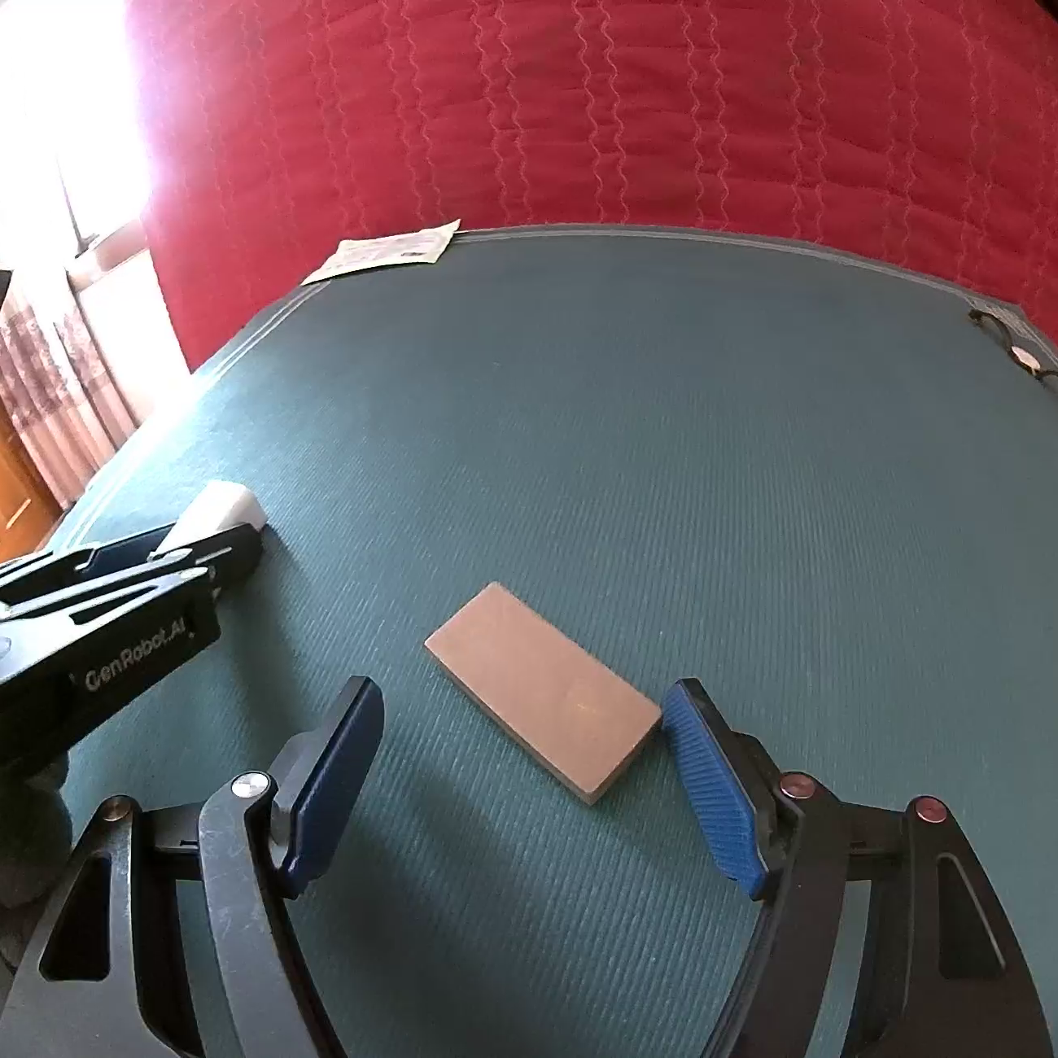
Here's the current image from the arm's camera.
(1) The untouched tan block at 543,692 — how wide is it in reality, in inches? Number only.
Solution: 1.1
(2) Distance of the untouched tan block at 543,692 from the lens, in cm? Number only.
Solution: 11.8
